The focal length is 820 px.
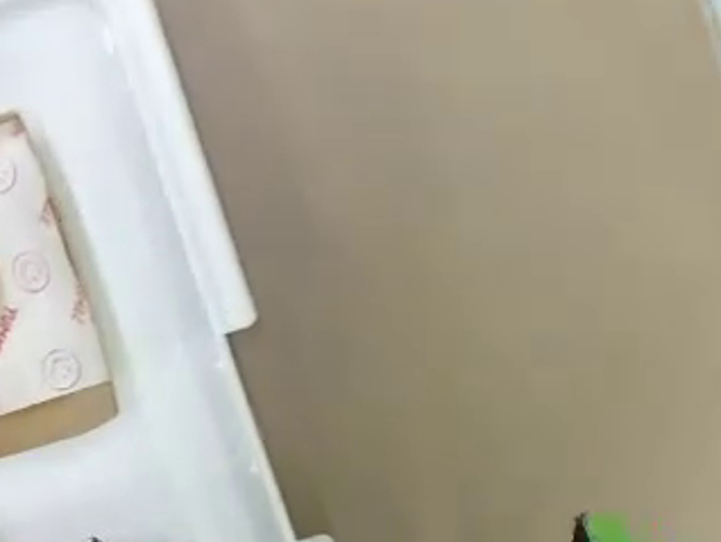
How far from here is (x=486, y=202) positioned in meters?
0.355

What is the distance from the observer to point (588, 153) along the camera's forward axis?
35.7cm

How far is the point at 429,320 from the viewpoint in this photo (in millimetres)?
359

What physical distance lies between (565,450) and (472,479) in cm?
4.6

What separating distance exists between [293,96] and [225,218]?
0.195ft

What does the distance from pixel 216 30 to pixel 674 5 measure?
210 mm

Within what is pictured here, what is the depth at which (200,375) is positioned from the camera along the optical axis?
344 mm

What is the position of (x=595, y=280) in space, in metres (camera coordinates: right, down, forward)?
(0.107, 0.004, 0.364)

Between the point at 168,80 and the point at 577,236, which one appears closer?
the point at 168,80

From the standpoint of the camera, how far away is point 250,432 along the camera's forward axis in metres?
0.337

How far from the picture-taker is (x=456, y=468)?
14.50 inches

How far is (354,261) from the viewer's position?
0.353 meters

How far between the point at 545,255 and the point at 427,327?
2.43 inches

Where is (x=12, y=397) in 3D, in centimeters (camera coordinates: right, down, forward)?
(-15.4, 5.6, 34.0)

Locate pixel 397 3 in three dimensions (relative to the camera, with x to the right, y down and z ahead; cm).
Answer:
(1.8, -11.5, 34.3)

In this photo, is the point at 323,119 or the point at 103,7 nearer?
the point at 103,7

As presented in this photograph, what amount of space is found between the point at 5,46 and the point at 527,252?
0.797 feet

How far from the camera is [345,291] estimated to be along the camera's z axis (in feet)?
1.161

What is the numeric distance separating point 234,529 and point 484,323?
145 millimetres

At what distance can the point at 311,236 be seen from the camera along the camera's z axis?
35.0cm
